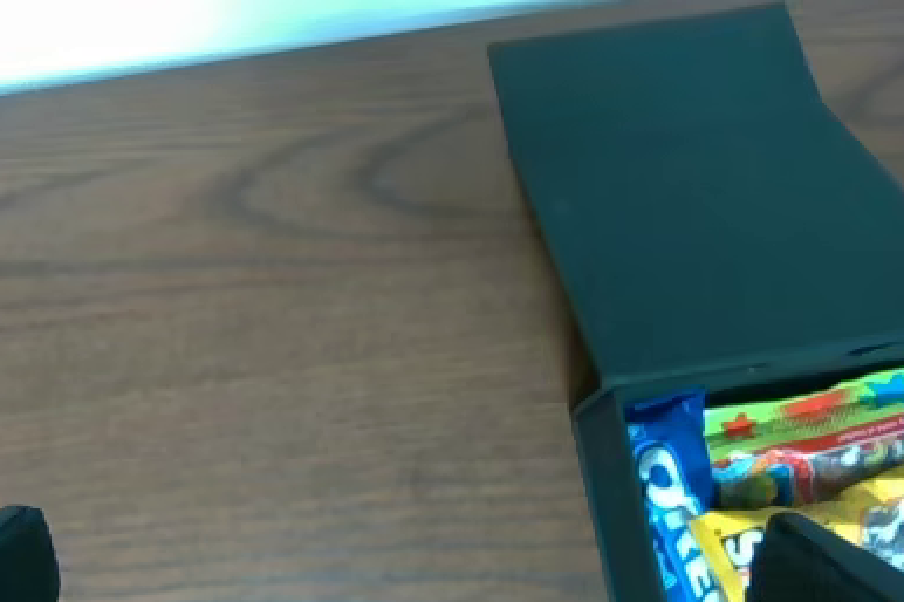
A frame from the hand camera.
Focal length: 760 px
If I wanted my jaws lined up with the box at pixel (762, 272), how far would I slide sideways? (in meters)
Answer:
right: 0.184 meters
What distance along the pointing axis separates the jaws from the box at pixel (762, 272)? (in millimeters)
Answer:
275 millimeters
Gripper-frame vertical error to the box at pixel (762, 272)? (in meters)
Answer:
down: 0.092 meters
